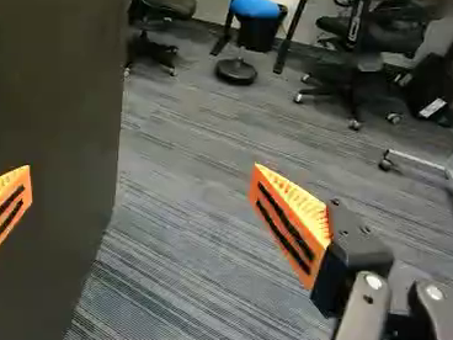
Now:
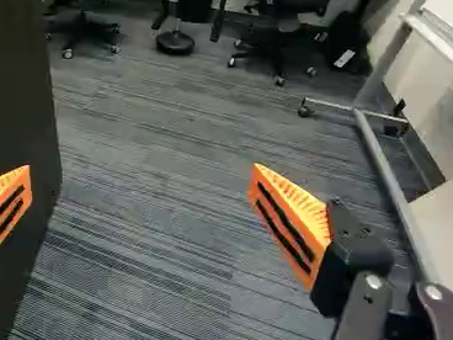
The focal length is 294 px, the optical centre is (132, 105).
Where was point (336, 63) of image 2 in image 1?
[422, 112]
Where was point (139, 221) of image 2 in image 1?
[193, 267]
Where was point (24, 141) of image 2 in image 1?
[93, 171]
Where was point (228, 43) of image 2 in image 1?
[294, 77]
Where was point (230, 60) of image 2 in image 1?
[297, 96]
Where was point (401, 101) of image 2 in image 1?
out of view
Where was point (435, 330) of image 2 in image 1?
on the gripper
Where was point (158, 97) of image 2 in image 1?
[216, 129]
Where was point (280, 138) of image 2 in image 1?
[356, 192]
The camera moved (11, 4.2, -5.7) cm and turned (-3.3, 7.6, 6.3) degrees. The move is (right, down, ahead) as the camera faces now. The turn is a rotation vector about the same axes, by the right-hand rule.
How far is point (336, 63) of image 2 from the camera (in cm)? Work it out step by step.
Same point in image 1: (422, 112)
Lens distortion: too large to triangulate
Estimated depth ~ 224.7 cm
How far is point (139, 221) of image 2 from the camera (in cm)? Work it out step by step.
Same point in image 1: (193, 267)
Lens distortion: small
With the camera's turn undone = (193, 267) rotated by (3.3, -7.6, -6.3) degrees = (168, 237)
Parallax in x = 168 - 139 = 29 px
Pixels from centre = 168 - 132 = 36 px
Depth = (focal length * move right - pixels from centre * move ahead) / parallax = (294 * 11 - 36 * (-5.7)) / 29 = (3234 - (-205.2)) / 29 = 3439.2 / 29 = 118.6 cm
